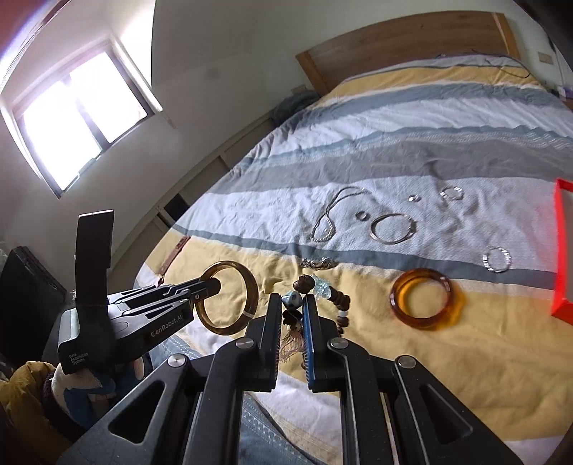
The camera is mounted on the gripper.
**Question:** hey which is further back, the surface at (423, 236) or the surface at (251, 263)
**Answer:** surface at (251, 263)

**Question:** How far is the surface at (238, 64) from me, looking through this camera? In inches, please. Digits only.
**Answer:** 57.7

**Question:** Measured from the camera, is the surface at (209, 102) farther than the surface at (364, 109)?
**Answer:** yep

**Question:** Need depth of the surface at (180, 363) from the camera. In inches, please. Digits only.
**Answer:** 2.4

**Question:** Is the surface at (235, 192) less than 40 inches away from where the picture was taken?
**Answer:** yep

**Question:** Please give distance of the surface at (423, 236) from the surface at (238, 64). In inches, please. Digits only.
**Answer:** 83.5

